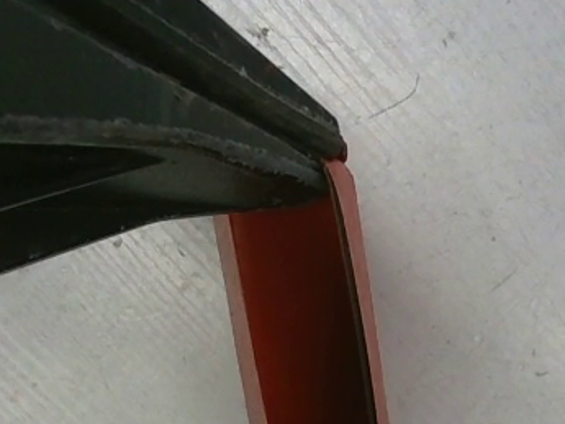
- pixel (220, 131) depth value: 8.1 cm
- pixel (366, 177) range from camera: 18.9 cm
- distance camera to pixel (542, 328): 19.6 cm
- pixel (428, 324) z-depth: 19.7 cm
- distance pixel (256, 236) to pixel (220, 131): 4.2 cm
